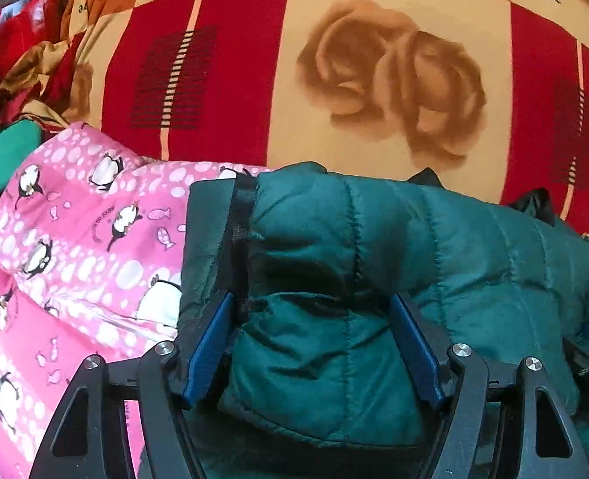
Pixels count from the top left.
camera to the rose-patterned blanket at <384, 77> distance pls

Roughly 8.7 inches.

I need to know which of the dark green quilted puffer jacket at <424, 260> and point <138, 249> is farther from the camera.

I think point <138, 249>.

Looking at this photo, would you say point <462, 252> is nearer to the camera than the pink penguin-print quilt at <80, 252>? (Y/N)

Y.

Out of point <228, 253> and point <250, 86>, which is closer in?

Point <228, 253> is the nearer one.

